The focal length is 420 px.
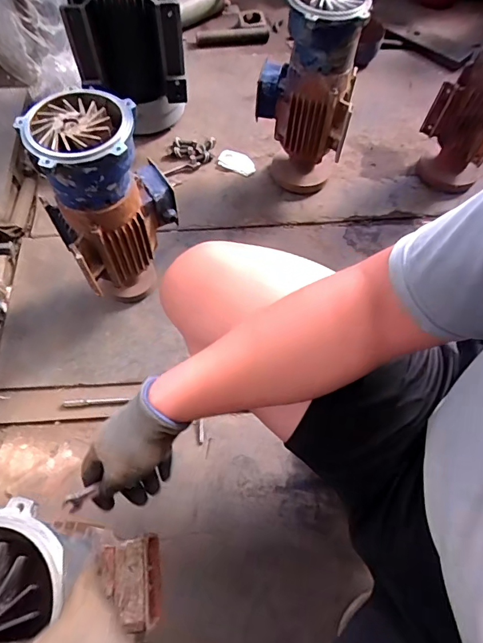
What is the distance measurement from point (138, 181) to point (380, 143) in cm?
89.5

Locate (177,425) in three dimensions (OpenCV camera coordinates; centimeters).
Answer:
(-6.6, 10.6, 43.1)

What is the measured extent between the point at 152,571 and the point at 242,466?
29.0 cm

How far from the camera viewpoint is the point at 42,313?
1.00 meters

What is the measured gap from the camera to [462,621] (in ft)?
1.10

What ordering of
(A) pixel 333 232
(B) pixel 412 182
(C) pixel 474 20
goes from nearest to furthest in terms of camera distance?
(A) pixel 333 232
(B) pixel 412 182
(C) pixel 474 20

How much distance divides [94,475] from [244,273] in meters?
0.29

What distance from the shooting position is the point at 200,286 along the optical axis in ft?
1.66

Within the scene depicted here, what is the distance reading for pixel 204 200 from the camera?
117.9cm

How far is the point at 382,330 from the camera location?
0.38m

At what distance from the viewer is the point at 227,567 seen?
0.76 m

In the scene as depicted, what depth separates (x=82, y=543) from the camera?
0.33 metres

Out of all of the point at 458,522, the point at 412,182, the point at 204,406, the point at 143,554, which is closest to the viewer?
the point at 458,522

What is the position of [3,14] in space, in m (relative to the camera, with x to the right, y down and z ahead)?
(-0.755, -0.974, 1.291)

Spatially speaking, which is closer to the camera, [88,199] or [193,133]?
[88,199]

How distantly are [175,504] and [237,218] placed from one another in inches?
29.05

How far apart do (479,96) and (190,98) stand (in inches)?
35.38

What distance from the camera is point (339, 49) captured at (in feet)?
2.86

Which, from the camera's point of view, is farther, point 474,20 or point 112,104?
point 474,20

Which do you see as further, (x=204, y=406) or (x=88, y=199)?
(x=88, y=199)

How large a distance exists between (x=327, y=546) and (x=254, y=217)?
804mm

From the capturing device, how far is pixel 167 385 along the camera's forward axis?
427 millimetres

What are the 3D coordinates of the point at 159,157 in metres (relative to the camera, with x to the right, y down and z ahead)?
(-0.253, -0.509, 1.278)
